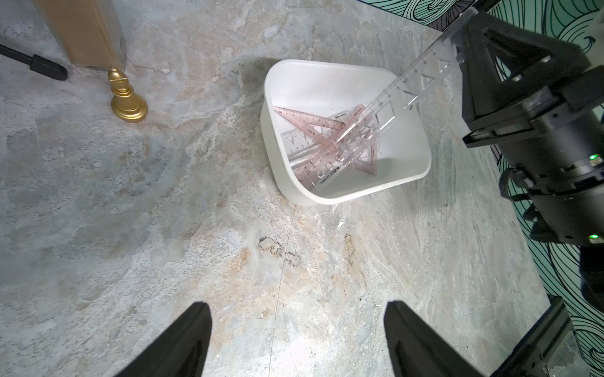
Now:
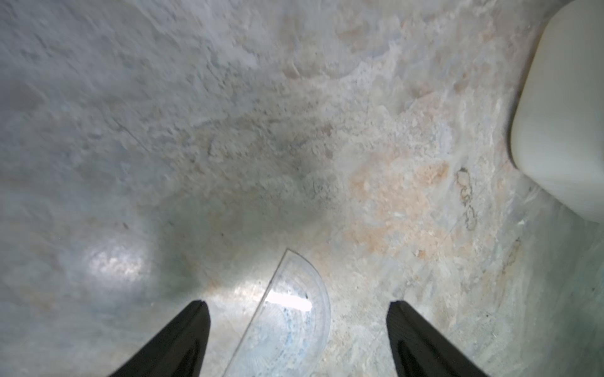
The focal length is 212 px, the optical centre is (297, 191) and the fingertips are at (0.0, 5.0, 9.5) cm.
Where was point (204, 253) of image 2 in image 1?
out of view
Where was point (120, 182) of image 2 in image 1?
out of view
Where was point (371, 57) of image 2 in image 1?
[139, 247]
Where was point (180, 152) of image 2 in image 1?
out of view
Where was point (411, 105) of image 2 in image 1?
[189, 243]
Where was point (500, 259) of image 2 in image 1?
[340, 259]
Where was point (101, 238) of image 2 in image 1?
out of view
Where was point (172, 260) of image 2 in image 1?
out of view
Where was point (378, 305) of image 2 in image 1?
[252, 373]
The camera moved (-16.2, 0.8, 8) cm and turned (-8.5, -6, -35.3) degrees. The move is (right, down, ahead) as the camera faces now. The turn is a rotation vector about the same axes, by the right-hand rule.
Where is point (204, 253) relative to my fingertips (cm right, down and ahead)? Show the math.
Match in image 1: out of view, so can't triangulate
Estimated depth ≈ 10.9 cm
Right of the camera ≈ -4.8 cm
Down from the camera ≈ 2.9 cm
Offset = (right, down, depth) − fingertips = (-4.8, 2.9, 10.9) − (0.0, 5.0, 9.5) = (-4.8, -2.1, 1.4) cm
Is that point where the fingertips would close? no
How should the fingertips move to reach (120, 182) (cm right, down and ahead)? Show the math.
Match in image 1: out of view, so can't triangulate
Estimated depth ≈ 9.4 cm
Right of the camera = (x − centre x) × depth ÷ focal length = (120 − 297) × 9.4 ÷ 212 = -7.8 cm
Down from the camera = (y − centre y) × depth ÷ focal length = (182 − 191) × 9.4 ÷ 212 = -0.4 cm
Offset = (right, down, depth) − fingertips = (-7.8, -0.4, 9.4) − (0.0, 5.0, 9.5) = (-7.8, -5.4, -0.1) cm
Is that point where the fingertips would close? no
